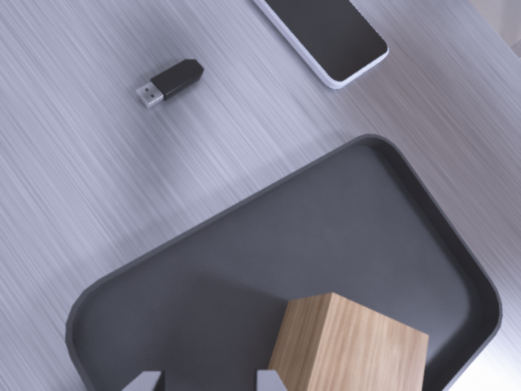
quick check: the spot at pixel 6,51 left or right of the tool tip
left
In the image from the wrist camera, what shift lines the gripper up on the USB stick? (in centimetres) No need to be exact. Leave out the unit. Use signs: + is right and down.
-4, -13
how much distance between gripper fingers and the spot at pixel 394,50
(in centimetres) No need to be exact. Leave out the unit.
30
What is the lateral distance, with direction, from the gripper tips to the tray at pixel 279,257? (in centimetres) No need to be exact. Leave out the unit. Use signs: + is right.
+3
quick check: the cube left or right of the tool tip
right
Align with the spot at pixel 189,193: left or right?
left
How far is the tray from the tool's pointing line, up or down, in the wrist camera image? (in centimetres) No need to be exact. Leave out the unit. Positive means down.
-3
